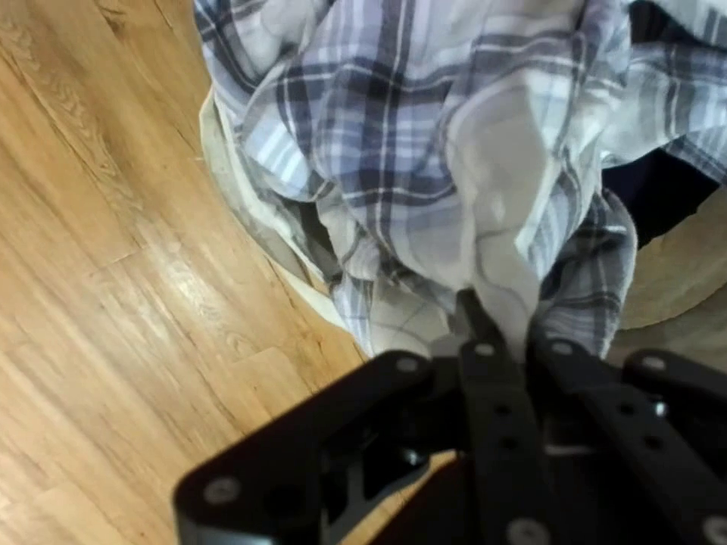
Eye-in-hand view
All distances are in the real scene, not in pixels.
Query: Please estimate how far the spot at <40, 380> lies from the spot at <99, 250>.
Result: approximately 15 inches
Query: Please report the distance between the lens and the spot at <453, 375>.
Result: approximately 5 inches
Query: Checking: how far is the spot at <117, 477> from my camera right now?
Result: approximately 57 inches
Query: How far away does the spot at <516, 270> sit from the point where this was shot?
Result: approximately 6 inches
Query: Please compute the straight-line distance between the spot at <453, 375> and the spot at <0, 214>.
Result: approximately 49 inches
